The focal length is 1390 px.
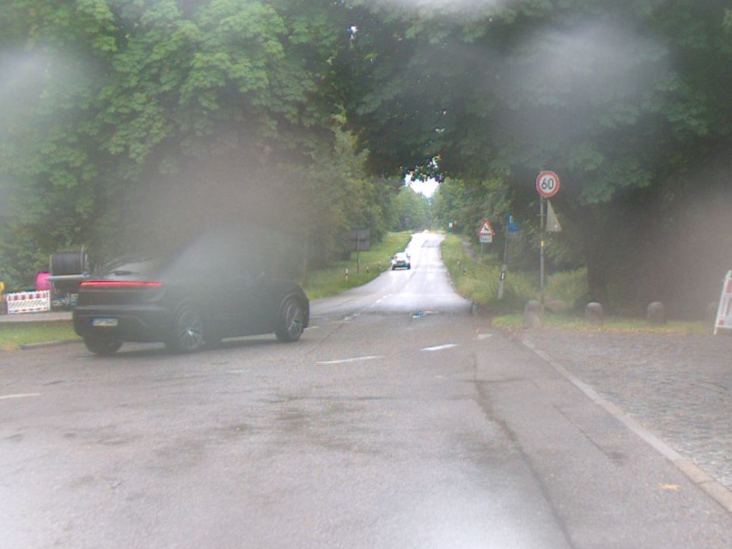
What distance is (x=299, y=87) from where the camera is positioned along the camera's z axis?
120 ft

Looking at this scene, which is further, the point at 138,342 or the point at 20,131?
the point at 20,131

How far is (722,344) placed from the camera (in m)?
21.7

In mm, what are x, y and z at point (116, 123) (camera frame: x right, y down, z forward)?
(-6273, -3651, 35527)

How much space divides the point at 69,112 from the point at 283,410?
25192 millimetres

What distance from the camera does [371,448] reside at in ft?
34.9

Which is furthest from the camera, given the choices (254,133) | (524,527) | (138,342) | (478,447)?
(254,133)

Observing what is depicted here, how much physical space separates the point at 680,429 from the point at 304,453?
3.33 m

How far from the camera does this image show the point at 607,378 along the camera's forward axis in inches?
660

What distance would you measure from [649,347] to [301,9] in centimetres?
1874

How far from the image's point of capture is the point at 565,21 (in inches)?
1323

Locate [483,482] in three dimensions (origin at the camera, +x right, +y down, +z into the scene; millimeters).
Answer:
(760, 1283, 8990)

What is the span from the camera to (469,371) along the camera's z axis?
1796 cm

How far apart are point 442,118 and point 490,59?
2525mm

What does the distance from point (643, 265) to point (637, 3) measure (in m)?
20.7

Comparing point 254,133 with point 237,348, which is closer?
point 237,348

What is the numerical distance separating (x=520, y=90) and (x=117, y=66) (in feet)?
33.1

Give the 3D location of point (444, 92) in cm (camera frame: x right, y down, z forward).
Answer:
(205, -455, 3618)

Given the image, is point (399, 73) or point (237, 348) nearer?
point (237, 348)

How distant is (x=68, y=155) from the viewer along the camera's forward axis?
119ft

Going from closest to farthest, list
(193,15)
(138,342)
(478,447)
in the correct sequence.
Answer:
(478,447) < (138,342) < (193,15)

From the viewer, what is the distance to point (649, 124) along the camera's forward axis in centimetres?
3421

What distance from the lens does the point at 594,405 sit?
13.5 meters
